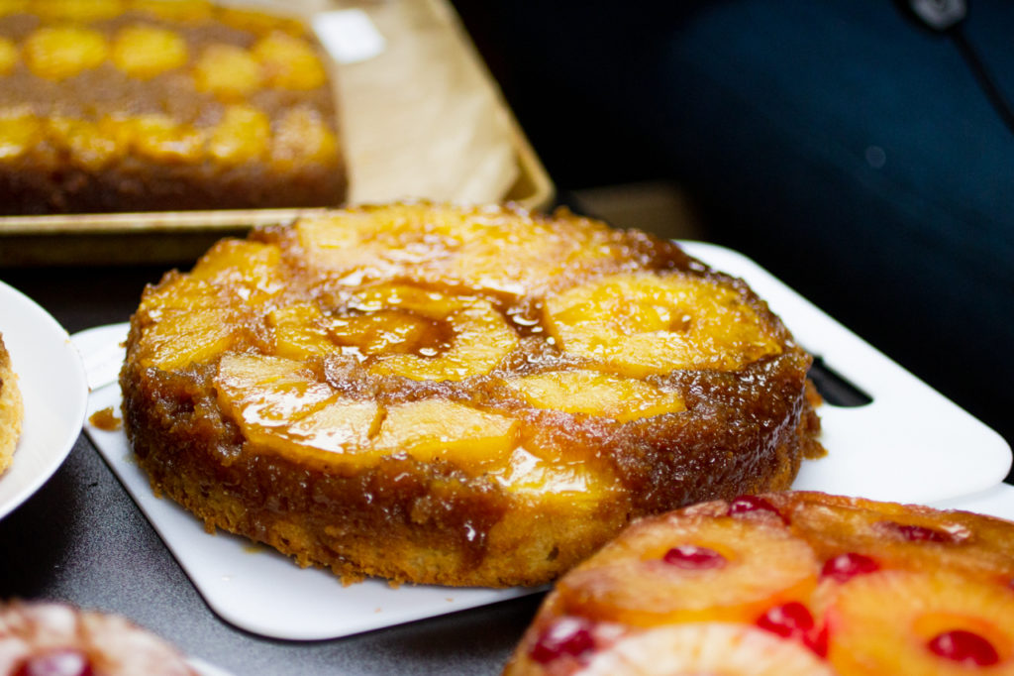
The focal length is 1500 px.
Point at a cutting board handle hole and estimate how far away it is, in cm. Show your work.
Location: (837, 387)
Opposite edges: (810, 368), (864, 405)
Size in the image = sqrt((864 - 810)^2 + (405 - 368)^2) = 65 px
Actual size ≈ 2.0 cm
Distance = focal length * actual size / size in the image = 1500 * 2.0 / 65 = 46.2 cm
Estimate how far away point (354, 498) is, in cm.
34.4
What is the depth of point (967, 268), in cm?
54.9
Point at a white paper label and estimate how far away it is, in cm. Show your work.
Location: (349, 35)
Opposite edges: (313, 20), (383, 50)
Size in the image = sqrt((383 - 313)^2 + (50 - 20)^2) = 76 px
Actual size ≈ 3.8 cm
Distance = focal length * actual size / size in the image = 1500 * 3.8 / 76 = 75.0 cm
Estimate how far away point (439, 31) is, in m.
0.748
